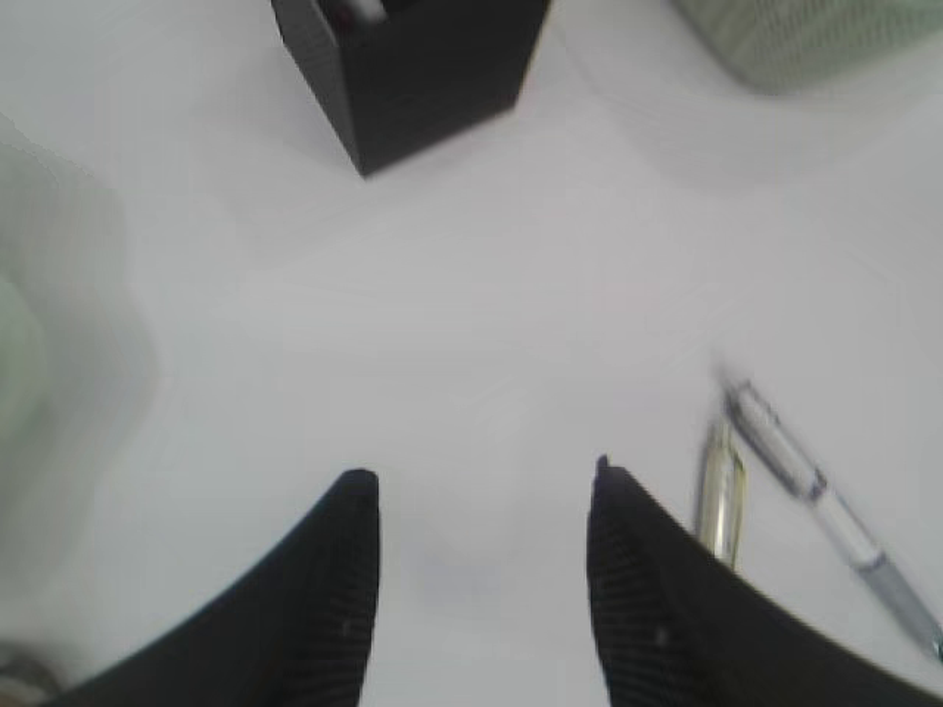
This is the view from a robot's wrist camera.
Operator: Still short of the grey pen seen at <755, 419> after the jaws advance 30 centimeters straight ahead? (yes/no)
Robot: No.
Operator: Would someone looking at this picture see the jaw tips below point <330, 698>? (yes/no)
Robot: No.
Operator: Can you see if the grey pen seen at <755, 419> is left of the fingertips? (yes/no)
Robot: No.
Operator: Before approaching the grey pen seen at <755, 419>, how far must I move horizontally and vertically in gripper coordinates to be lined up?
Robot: 10.5 centimeters right, 5.9 centimeters down.
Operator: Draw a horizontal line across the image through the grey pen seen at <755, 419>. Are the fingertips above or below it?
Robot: Below.
